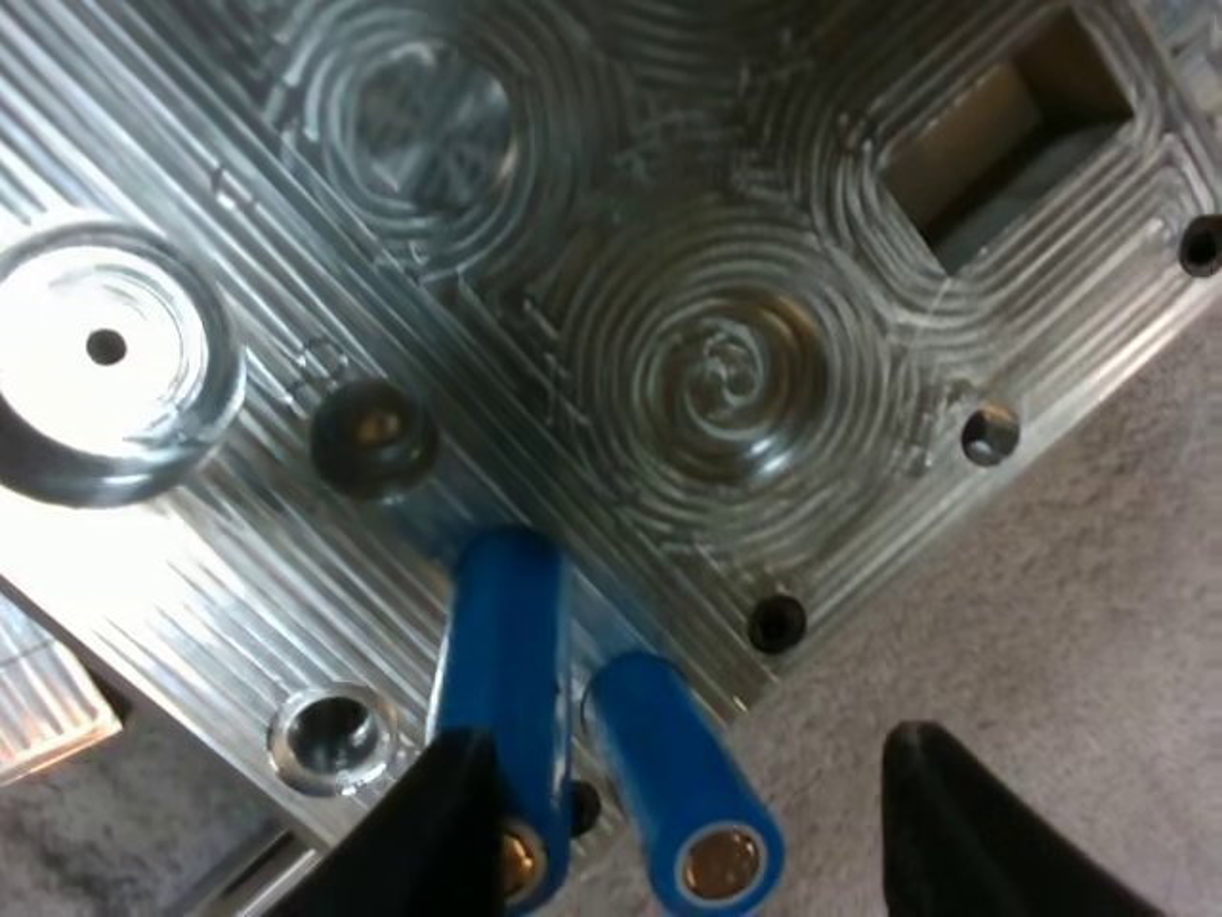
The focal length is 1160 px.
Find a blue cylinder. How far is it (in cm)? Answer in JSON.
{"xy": [711, 839], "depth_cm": 14.7}
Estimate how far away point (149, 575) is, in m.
0.167
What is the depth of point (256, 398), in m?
0.164
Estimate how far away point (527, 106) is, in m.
0.162
